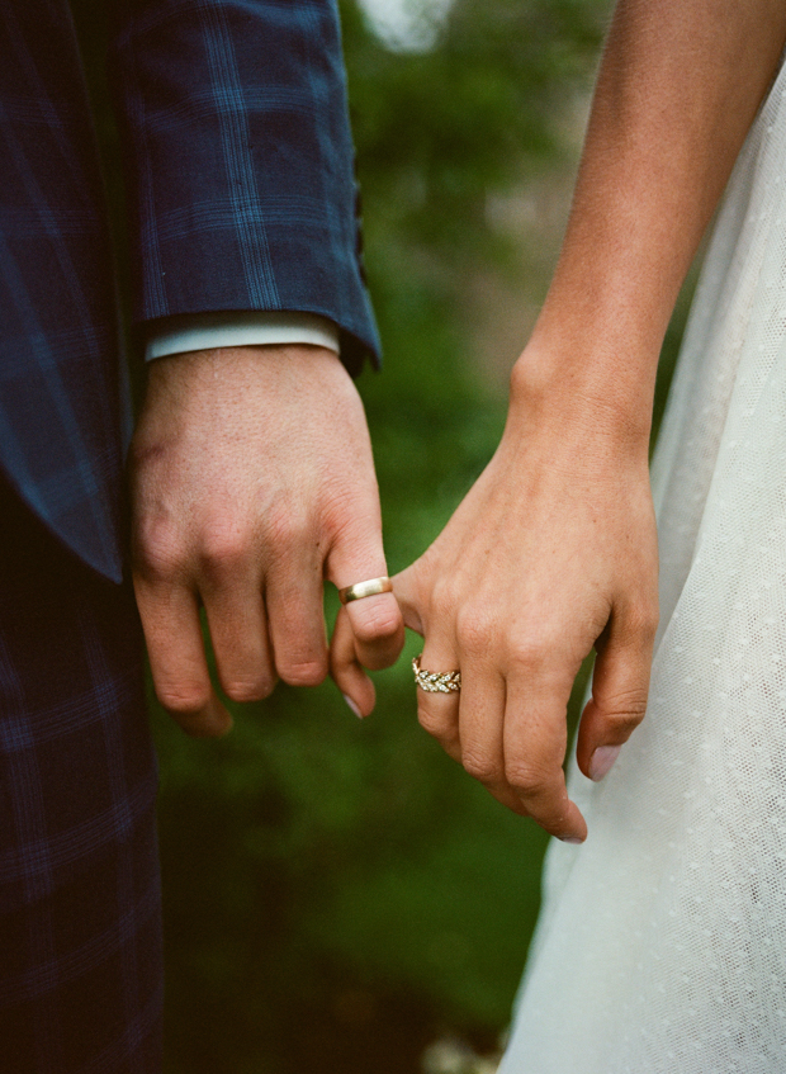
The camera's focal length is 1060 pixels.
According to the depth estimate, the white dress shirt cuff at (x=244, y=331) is 0.416 m from the camera.
